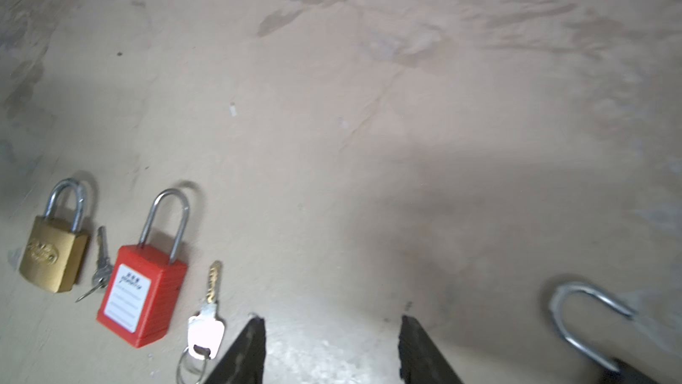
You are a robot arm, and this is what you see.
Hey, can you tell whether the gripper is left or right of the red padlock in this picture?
Right.
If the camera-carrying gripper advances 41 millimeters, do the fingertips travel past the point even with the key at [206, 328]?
No.
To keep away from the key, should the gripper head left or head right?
Right.
